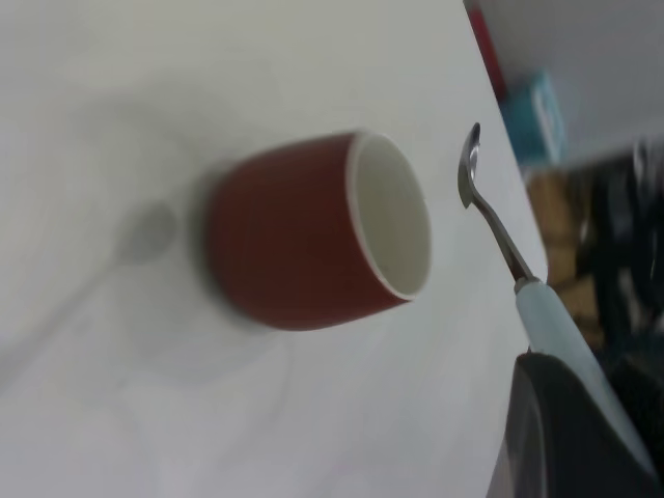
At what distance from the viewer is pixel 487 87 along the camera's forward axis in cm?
72.8

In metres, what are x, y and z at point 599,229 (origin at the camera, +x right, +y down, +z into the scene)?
(1.436, -0.148, 3.539)

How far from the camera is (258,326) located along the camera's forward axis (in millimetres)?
329

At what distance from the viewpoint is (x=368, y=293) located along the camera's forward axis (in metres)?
0.27

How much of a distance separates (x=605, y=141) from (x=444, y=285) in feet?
3.69

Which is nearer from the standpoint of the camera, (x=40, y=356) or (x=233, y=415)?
(x=40, y=356)

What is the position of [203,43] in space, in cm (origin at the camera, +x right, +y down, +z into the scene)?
(-7.1, -11.1, 33.4)

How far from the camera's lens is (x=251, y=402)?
0.32 m

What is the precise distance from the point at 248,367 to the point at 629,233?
347.0 cm

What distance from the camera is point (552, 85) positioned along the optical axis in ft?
4.73

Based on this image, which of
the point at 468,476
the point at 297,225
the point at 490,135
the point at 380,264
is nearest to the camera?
the point at 297,225

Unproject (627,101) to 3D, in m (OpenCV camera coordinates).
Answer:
(0.630, -0.341, 1.405)

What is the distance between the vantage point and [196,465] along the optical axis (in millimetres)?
282

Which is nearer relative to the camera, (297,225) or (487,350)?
(297,225)

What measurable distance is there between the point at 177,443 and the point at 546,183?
3729 mm

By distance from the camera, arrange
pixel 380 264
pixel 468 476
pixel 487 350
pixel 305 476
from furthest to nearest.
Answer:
pixel 487 350 > pixel 468 476 > pixel 305 476 > pixel 380 264

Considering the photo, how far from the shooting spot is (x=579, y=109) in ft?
4.79

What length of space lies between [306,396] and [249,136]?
0.15m

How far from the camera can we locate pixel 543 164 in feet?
4.83

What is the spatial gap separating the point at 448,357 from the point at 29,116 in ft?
1.22

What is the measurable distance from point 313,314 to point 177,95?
12.6cm

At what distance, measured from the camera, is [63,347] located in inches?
9.36
